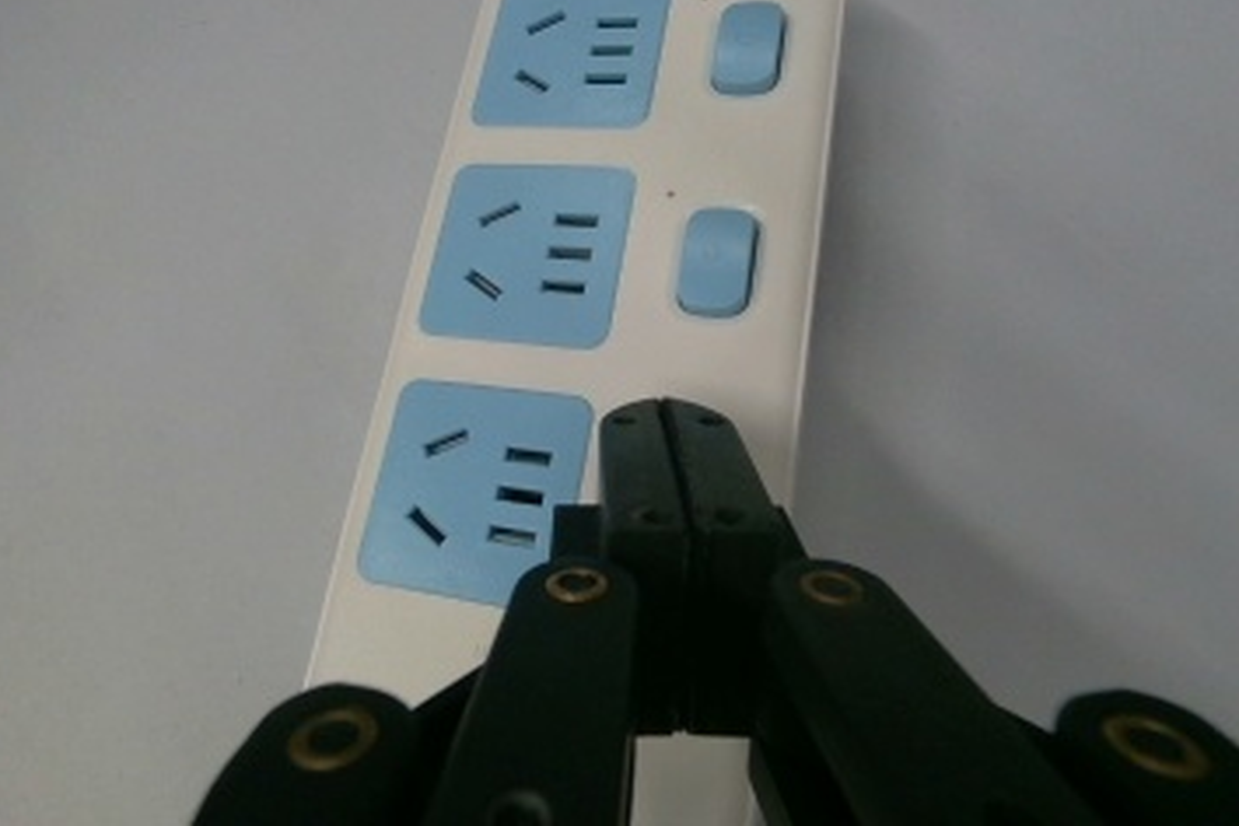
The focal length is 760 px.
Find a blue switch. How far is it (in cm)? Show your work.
Pixel: (715, 278)
Edges: (685, 258), (754, 268)
Size in pixels = √((754 - 685)² + (268 - 258)²) = 70 px
Actual size ≈ 1.1 cm
Depth = focal length × actual size / size in pixels = 760 × 1.1 / 70 = 11.9 cm
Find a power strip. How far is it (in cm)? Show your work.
Pixel: (614, 288)
Edges: (404, 296), (799, 387)
Size in pixels = √((799 - 404)² + (387 - 296)²) = 405 px
Actual size ≈ 6.9 cm
Depth = focal length × actual size / size in pixels = 760 × 6.9 / 405 = 12.9 cm
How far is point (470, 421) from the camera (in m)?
0.12
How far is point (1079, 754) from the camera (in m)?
0.05
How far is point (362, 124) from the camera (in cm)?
18.9
